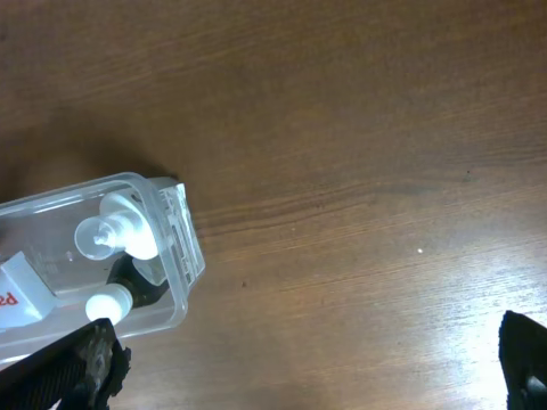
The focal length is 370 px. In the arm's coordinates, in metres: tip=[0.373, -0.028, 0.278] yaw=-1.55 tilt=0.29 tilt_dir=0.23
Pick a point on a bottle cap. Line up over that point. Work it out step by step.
Bottle cap: pixel (108, 305)
Going straight down, the gripper lands at: (313, 197)
Error right in the image ≈ -0.157 m
Error up in the image ≈ -0.072 m
Image right, in the arm's axes = (cos(yaw), sin(yaw)) = (cos(-1.55), sin(-1.55)) = (0.021, -1.000)
Image up, in the arm's axes = (-sin(yaw), cos(yaw)) = (1.000, 0.021)
Move = error right × image right + error up × image up = -0.157 × (0.021, -1.000) + (-0.072) × (1.000, 0.021) = (-0.075, 0.155) m
Target = tip + move = (0.373, -0.028) + (-0.075, 0.155) = (0.298, 0.127) m
Length of the move = √((-0.075)² + 0.155²) = 0.172 m
Lined up before the move (within 0.02 m)? 0.172 ≥ 0.02, so no
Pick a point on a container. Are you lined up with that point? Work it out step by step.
Container: pixel (32, 223)
Going straight down, the gripper lands at: (313, 197)
Error right in the image ≈ -0.311 m
Error up in the image ≈ -0.033 m
Image right, in the arm's axes = (cos(yaw), sin(yaw)) = (cos(-1.55), sin(-1.55)) = (0.021, -1.000)
Image up, in the arm's axes = (-sin(yaw), cos(yaw)) = (1.000, 0.021)
Move = error right × image right + error up × image up = -0.311 × (0.021, -1.000) + (-0.033) × (1.000, 0.021) = (-0.040, 0.310) m
Target = tip + move = (0.373, -0.028) + (-0.040, 0.310) = (0.333, 0.282) m
Length of the move = √((-0.040)² + 0.310²) = 0.313 m
Lined up (within 0.02 m)? 0.313 ≥ 0.02, so no
